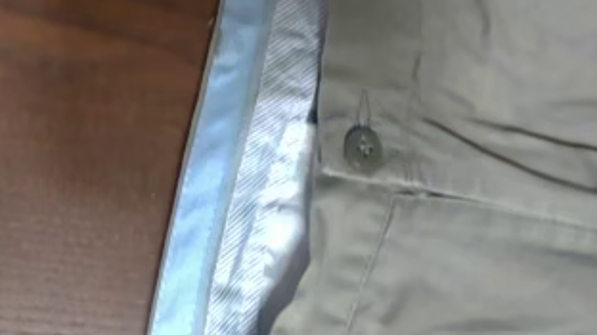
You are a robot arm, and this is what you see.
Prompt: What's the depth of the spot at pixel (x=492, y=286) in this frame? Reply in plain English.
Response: Looking through the camera, the spot at pixel (x=492, y=286) is about 248 mm away.

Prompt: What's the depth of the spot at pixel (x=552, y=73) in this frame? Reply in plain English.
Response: Looking through the camera, the spot at pixel (x=552, y=73) is about 260 mm away.

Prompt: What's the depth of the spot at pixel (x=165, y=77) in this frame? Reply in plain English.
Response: Looking through the camera, the spot at pixel (x=165, y=77) is about 223 mm away.

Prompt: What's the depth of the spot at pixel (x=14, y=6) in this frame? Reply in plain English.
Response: Looking through the camera, the spot at pixel (x=14, y=6) is about 209 mm away.

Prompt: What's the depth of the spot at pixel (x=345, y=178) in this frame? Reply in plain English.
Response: Looking through the camera, the spot at pixel (x=345, y=178) is about 235 mm away.

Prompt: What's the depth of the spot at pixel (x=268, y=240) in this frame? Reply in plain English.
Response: Looking through the camera, the spot at pixel (x=268, y=240) is about 230 mm away.

